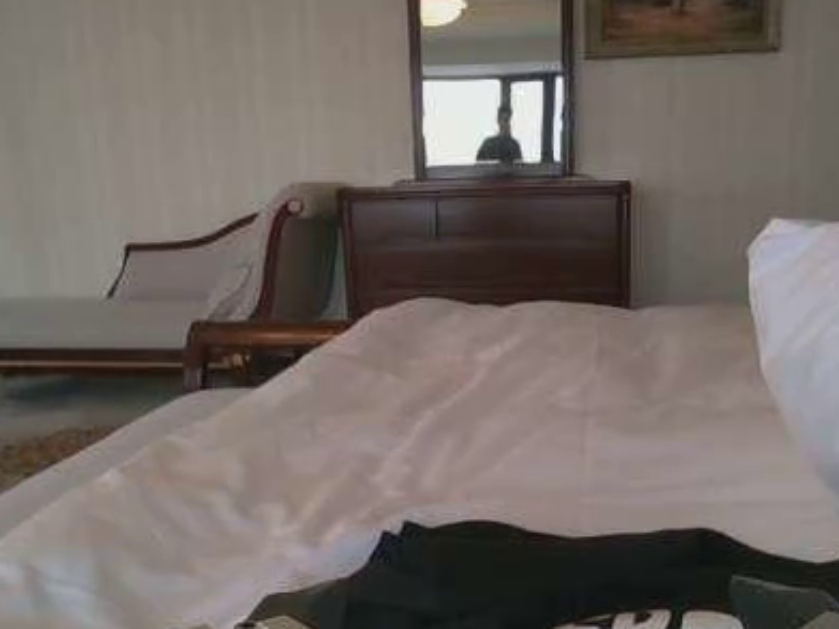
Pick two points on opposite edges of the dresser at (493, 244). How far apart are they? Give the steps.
True size ≈ 112.5 cm
Opposite edges: (344, 250), (629, 239)
Apparent size = √((629 - 344)² + (250 - 239)²) = 285 px
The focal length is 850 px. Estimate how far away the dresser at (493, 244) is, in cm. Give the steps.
Depth = focal length × true size / apparent size = 850 × 112.5 / 285 = 335.5 cm
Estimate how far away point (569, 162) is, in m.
3.60
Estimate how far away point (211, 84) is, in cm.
372.6
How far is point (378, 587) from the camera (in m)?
0.53
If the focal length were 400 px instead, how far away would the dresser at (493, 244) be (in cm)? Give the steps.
Depth = focal length × true size / apparent size = 400 × 112.5 / 285 = 157.9 cm
